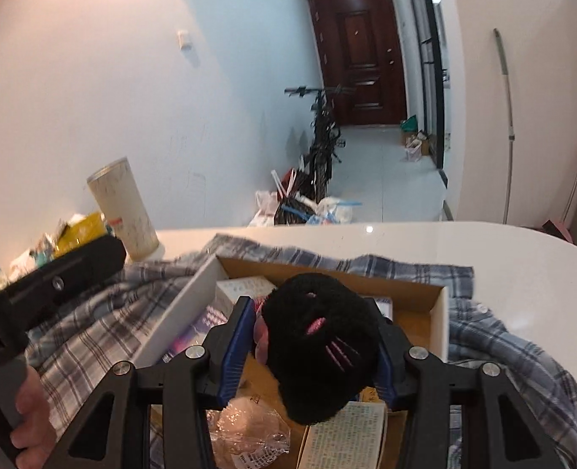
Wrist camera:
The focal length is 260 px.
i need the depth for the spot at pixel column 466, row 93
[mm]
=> roughly 877mm
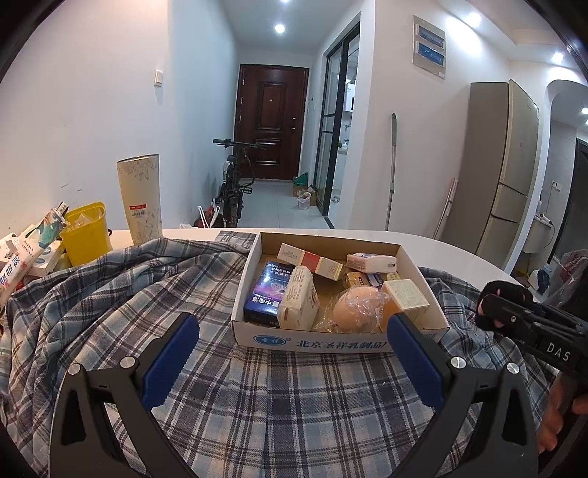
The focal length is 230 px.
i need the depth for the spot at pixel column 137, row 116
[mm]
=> roughly 748mm
